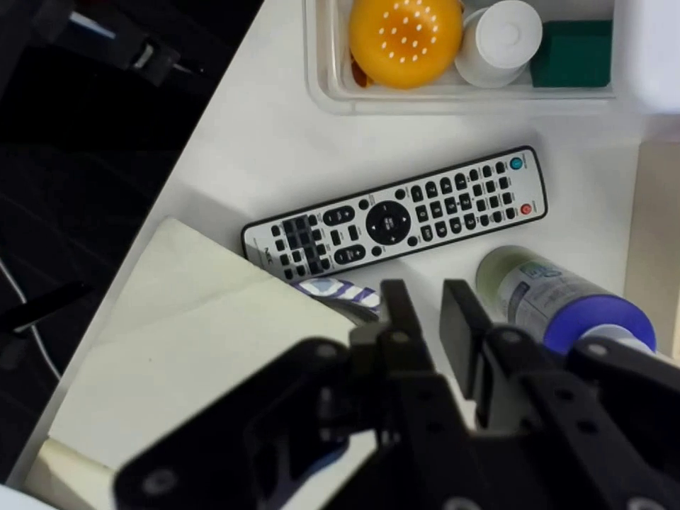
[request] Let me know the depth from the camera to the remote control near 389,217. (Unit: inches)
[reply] 14.3 in
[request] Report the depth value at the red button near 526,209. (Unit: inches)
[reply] 14.3 in
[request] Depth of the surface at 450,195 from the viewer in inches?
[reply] 14.3 in
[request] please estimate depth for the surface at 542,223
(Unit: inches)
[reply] 15.1 in
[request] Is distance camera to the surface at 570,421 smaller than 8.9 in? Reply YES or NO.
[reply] YES
